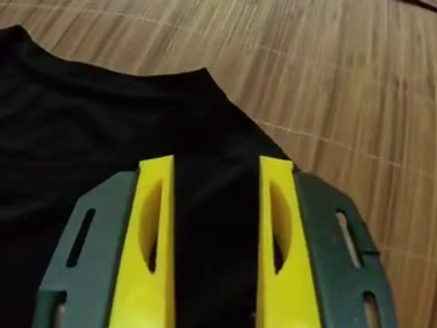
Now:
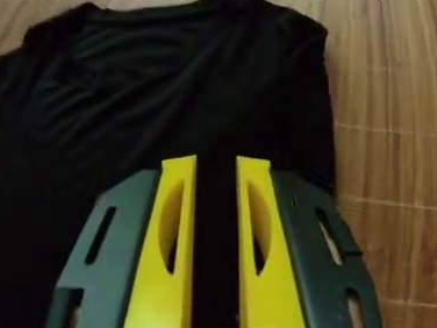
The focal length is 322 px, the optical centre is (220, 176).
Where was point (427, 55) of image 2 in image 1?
[430, 229]
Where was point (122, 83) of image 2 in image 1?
[46, 174]
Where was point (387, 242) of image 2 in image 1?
out of view
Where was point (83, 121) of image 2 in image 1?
out of view
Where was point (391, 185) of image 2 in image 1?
out of view
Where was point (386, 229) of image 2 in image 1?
out of view
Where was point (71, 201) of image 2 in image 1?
out of view
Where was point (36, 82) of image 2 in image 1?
out of view
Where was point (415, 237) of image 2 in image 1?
out of view
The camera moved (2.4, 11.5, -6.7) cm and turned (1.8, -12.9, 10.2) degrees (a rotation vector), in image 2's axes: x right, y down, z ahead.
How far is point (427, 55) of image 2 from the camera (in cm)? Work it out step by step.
Same point in image 1: (430, 229)
Lens distortion: too large to triangulate
Depth ≈ 23.1 cm
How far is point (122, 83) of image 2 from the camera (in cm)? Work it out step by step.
Same point in image 1: (46, 174)
Lens distortion: too large to triangulate
Depth ≈ 30.4 cm
